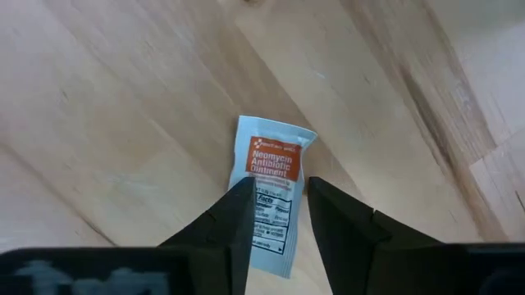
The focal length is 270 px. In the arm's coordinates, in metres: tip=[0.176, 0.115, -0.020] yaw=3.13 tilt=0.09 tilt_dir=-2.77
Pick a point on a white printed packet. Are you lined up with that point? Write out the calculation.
White printed packet: pixel (272, 142)
Spot straight below the gripper: (287, 192)
Error right in the image: about -0.007 m
Error up in the image: about 0.024 m
Image right, in the arm's axes = (cos(yaw), sin(yaw)) = (cos(3.13), sin(3.13)) = (-1.000, 0.012)
Image up, in the arm's axes = (-sin(yaw), cos(yaw)) = (-0.012, -1.000)
Move = error right * image right + error up * image up = -0.007 * (-1.000, 0.012) + 0.024 * (-0.012, -1.000) = (0.007, -0.024) m
Goal = tip + move = (0.176, 0.115) + (0.007, -0.024) = (0.183, 0.091) m
Length of the move = sqrt(0.007^2 + (-0.024)^2) = 0.025 m
Lined up (within 0.02 m)? 0.025 >= 0.02, so no
